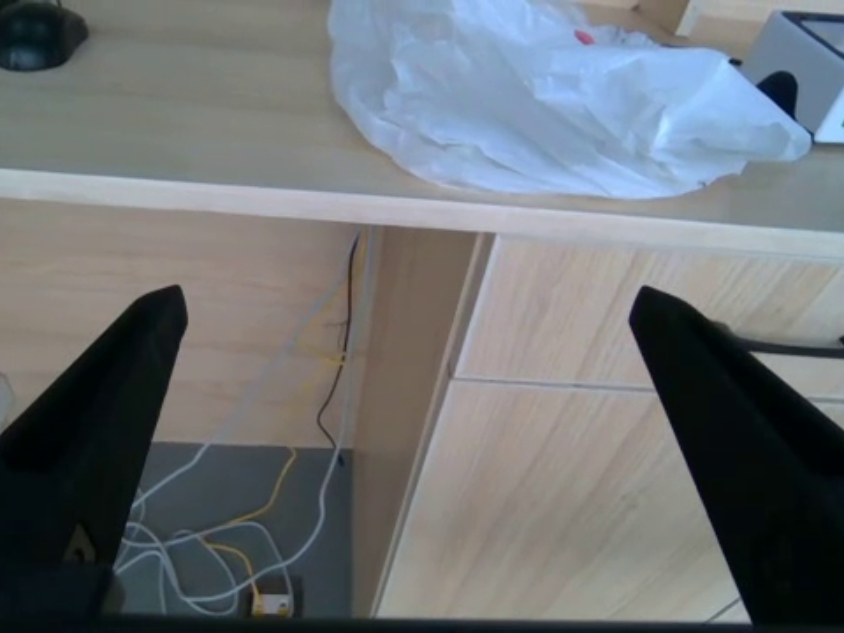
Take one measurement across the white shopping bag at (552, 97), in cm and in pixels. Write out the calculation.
Physical size: about 25.5 cm
Endpoints: (330, 84), (783, 111)
Size in pixels = sqrt((783 - 330)^2 + (111 - 84)^2) = 454 px
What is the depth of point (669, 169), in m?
0.29
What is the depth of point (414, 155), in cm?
30.7
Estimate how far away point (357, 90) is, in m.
0.36
